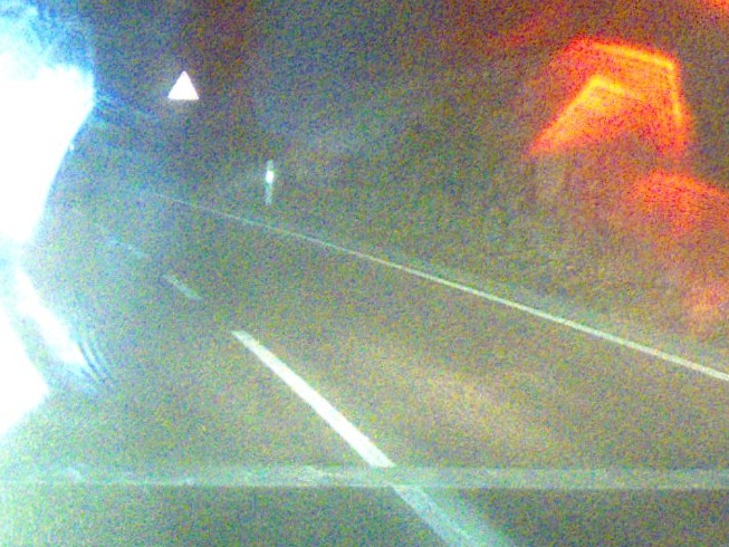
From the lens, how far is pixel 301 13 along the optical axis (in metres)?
53.3

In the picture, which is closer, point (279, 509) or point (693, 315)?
point (279, 509)

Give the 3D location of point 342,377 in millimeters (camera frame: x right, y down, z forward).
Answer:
(-149, 643, 11843)

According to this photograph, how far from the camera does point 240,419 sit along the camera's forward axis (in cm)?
1025

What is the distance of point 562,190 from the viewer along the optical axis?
21244 mm

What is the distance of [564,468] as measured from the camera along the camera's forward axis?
29.1ft

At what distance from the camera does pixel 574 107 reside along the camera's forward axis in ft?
70.0

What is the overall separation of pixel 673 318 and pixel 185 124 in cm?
3583

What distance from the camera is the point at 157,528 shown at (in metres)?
7.37

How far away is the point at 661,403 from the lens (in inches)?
452

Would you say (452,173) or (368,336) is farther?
(452,173)

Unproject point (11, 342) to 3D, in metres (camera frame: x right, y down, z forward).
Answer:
(-2.67, 0.50, 13.55)

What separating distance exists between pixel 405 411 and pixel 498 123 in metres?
13.8

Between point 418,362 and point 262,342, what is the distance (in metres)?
1.59

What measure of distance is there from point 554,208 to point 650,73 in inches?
127

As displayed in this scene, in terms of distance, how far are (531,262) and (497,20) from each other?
55.6 ft

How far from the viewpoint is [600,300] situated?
16995mm

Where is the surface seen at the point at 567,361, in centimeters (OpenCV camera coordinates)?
(143, 58, 1322)

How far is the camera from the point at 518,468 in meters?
8.93

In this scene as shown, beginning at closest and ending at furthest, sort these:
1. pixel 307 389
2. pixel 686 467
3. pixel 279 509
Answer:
pixel 279 509
pixel 686 467
pixel 307 389

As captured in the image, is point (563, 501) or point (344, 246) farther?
point (344, 246)

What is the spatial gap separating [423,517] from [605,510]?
2.65 feet

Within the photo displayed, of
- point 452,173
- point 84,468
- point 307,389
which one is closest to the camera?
point 84,468
